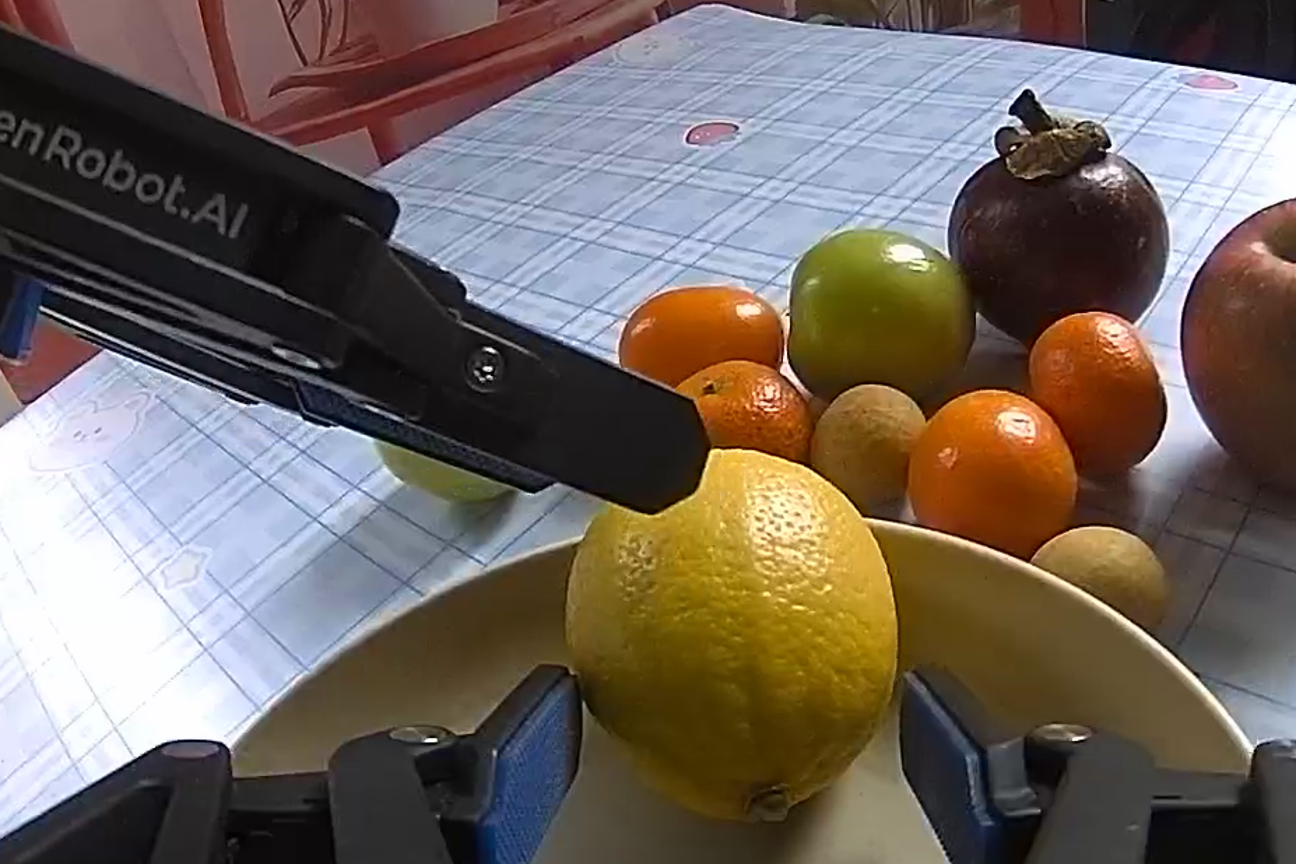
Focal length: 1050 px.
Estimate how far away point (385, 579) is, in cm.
26.6
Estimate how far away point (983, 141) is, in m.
0.399
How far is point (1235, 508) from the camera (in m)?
0.222
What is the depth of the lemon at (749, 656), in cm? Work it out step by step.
Physical size ≈ 4.4 cm
Opposite edges: (670, 507), (820, 789)
Size in pixels = √((820 - 670)² + (789 - 507)²) = 319 px
Distance = focal length × physical size / size in pixels = 1050 × 4.4 / 319 = 14.5 cm
